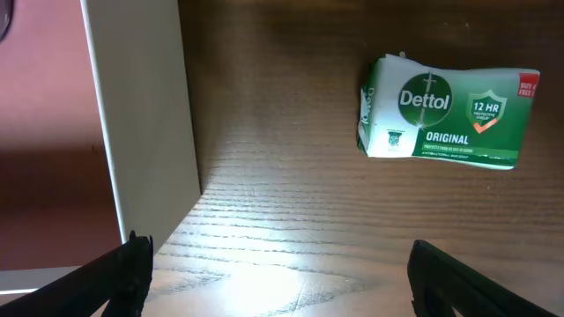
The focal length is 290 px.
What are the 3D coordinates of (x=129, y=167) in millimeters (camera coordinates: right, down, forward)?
(-55, 4, 104)

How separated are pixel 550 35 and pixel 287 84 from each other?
160 millimetres

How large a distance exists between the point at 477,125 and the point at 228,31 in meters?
0.150

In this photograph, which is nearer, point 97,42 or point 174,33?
point 97,42

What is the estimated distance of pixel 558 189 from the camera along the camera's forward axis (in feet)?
0.621

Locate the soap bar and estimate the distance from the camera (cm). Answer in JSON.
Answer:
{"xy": [445, 121], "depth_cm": 15.0}

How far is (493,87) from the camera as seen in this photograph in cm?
14.7

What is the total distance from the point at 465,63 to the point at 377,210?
107 millimetres

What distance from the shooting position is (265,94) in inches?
7.05

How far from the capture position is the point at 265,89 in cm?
17.8

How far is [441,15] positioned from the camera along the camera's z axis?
0.169 meters

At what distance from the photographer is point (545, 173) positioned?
18.7 cm

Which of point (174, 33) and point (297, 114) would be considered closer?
point (174, 33)

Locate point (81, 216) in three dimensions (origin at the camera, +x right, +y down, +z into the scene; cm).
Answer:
(-13.5, 4.0, 19.3)

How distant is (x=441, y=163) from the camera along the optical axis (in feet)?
0.612

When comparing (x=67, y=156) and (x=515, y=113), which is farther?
(x=67, y=156)

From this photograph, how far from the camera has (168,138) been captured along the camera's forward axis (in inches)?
5.59

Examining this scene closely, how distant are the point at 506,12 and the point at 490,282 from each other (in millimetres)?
175
